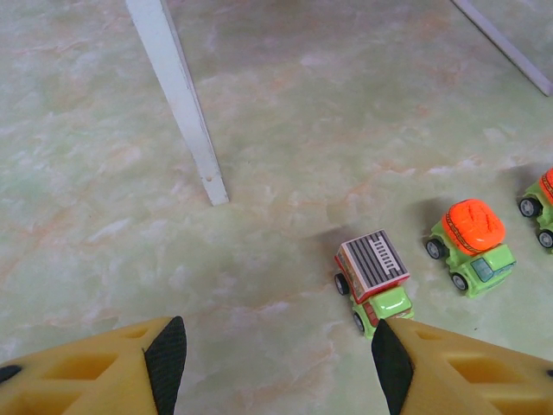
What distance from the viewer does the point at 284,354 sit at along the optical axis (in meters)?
0.190

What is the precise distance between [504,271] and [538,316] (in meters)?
0.041

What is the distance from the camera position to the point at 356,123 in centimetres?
26.8

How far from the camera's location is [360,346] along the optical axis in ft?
0.625

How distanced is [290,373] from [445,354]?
134 mm

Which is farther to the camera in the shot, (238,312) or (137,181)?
(137,181)

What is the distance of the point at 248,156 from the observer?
0.841 ft

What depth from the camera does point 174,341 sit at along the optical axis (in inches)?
3.38

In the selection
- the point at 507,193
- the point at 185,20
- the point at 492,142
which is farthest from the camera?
the point at 185,20

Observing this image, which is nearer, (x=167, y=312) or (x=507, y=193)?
(x=167, y=312)

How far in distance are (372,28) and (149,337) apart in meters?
0.340

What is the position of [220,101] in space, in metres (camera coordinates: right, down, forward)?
(-0.047, -0.088, 0.284)

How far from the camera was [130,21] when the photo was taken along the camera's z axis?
342 millimetres

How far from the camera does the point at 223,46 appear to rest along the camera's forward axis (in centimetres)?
31.8

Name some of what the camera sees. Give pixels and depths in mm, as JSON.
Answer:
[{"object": "table", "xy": [285, 113], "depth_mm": 275}, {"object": "grey-topped car", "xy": [373, 278], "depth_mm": 172}]

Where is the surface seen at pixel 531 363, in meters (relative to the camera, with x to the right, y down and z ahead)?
(0.049, 0.030, 0.064)

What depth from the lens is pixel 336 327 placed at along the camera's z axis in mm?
196

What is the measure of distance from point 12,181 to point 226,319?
197mm
